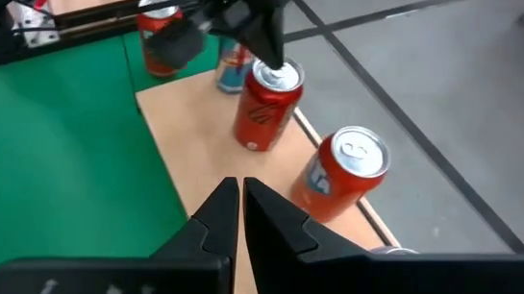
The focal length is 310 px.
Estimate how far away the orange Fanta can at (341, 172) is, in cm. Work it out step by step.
Real span ≈ 5.5 cm
Edge pixels: (317, 154), (366, 192)
Apparent span = √((366 - 317)² + (192 - 154)²) = 62 px
Distance from the camera = focal length × real span / apparent span = 310 × 5.5 / 62 = 27.5 cm
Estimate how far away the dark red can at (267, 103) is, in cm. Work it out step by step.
Real span ≈ 5.9 cm
Edge pixels: (241, 97), (293, 110)
Apparent span = √((293 - 241)² + (110 - 97)²) = 54 px
Distance from the camera = focal length × real span / apparent span = 310 × 5.9 / 54 = 33.9 cm
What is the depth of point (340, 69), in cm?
174.4
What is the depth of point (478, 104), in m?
1.686
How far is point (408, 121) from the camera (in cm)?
158.3
